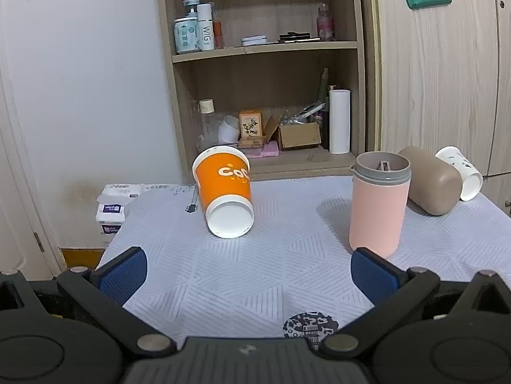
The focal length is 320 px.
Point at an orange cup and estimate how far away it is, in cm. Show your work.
Pixel: (224, 189)
Edges: (198, 194), (250, 189)
Apparent size = sqrt((250 - 198)**2 + (194 - 189)**2) = 52 px
Actual size ~ 7.1 cm
Distance = focal length * actual size / apparent size = 320 * 7.1 / 52 = 43.7 cm
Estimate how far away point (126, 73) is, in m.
1.085
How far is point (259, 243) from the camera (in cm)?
39.3
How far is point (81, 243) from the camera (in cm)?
139.0
